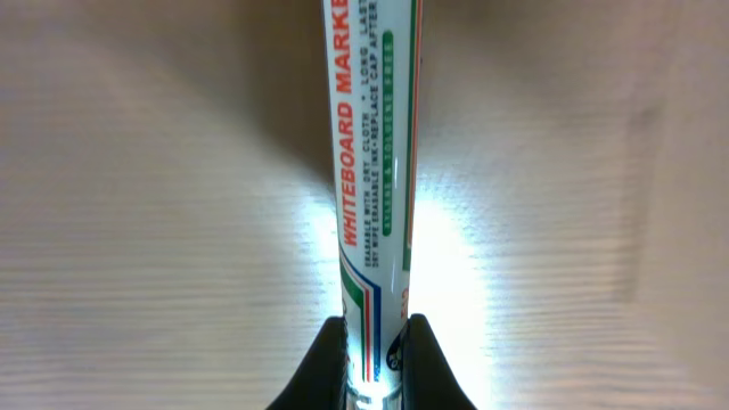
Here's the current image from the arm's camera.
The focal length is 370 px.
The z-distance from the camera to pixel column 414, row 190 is 112 mm.
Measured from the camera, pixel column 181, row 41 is 99 mm away.
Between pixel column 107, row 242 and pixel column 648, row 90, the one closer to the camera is pixel column 648, row 90.
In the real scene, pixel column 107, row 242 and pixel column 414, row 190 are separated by 106 mm, point to point.
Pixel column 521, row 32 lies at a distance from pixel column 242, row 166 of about 89 mm.
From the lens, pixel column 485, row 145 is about 113 mm away.
